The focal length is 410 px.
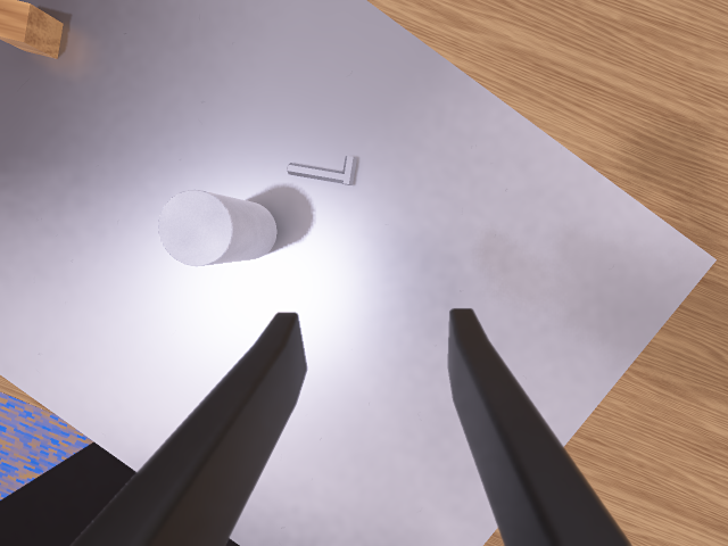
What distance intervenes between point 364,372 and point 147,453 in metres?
0.197

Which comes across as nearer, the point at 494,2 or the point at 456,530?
the point at 494,2

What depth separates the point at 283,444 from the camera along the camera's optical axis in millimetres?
342

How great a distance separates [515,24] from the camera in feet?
0.957

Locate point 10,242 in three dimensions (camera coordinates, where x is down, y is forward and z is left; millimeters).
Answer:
(-25, 358, 285)

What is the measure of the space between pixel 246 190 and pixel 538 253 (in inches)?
9.19

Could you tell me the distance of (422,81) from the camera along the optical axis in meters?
0.303

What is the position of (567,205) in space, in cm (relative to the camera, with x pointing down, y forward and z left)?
(-5.2, 29.6, -15.6)

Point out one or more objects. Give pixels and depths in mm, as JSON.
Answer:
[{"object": "hex key", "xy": [325, 172], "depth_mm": 311}, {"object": "cube", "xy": [25, 27], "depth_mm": 312}, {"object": "cylinder", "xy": [215, 229], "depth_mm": 252}]

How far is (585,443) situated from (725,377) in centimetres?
11.9

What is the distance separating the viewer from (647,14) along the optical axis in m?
0.278

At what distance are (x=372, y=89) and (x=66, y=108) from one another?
242 mm

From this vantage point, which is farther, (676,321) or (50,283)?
(50,283)

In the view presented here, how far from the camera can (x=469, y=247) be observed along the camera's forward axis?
309mm

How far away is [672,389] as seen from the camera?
29.7 centimetres

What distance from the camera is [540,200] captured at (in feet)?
0.980

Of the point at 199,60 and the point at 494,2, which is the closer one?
the point at 494,2

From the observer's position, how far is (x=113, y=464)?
29.17 inches
